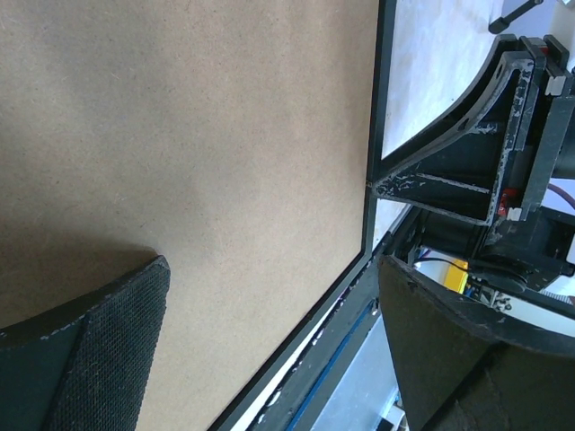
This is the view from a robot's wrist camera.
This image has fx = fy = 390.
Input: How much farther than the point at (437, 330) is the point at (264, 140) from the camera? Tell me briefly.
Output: 83 millimeters, approximately.
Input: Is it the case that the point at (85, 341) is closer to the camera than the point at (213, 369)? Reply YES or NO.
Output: YES
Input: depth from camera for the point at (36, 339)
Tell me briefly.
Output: 69 millimeters, roughly.
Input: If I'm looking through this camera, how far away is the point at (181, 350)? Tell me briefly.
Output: About 177 millimeters.
